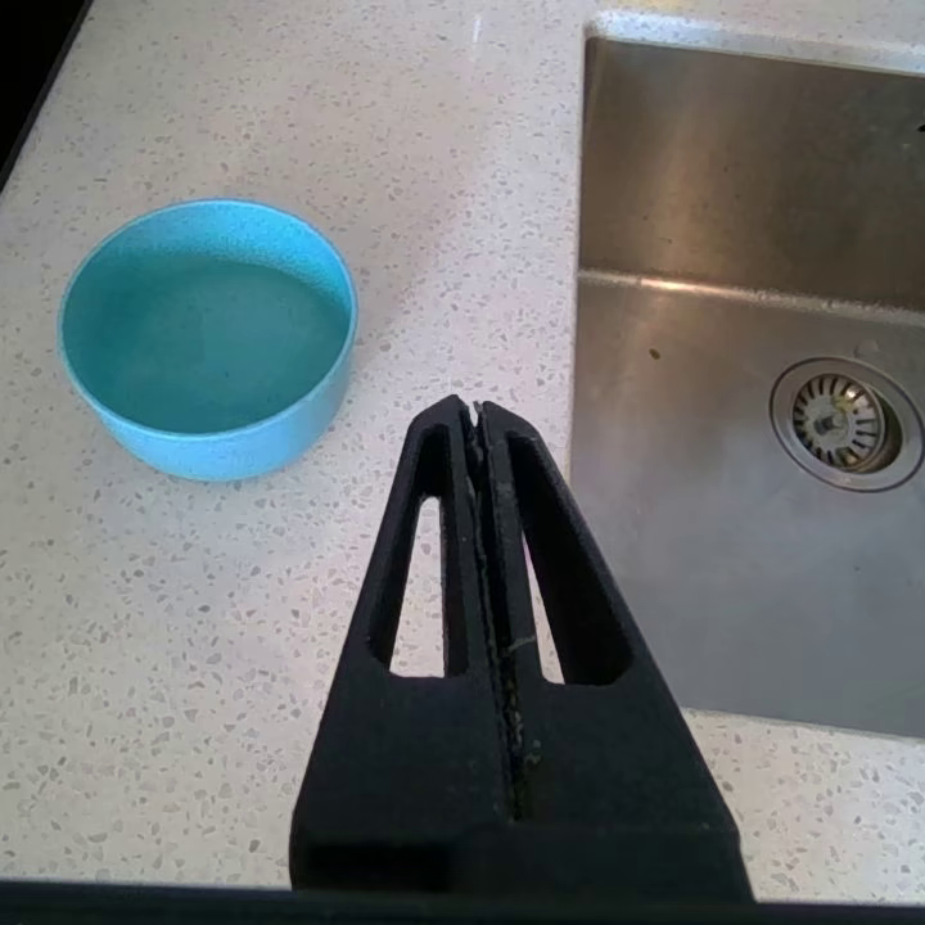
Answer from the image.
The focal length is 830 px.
Which direction, right or left, would a robot push the sink at pixel 853,410 to get it to the teal-blue bowl at pixel 206,334? -> left
Is the 5 centimetres opening of the gripper too small for the teal-blue bowl at pixel 206,334? -> yes
